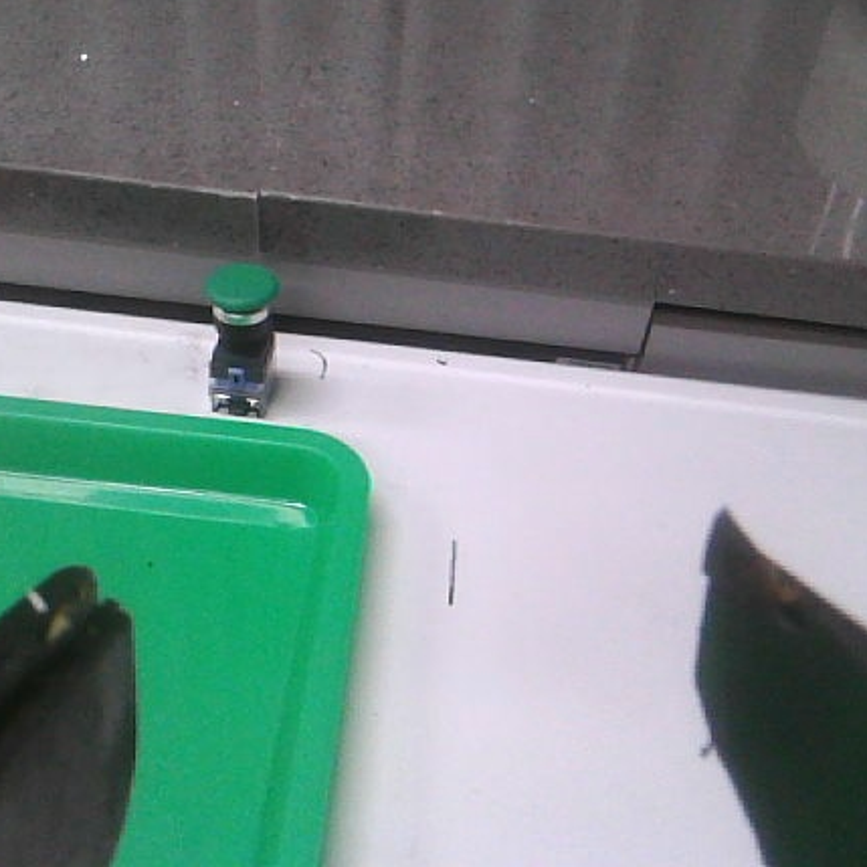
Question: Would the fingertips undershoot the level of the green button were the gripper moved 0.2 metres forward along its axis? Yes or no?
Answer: yes

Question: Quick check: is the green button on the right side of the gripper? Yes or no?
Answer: no

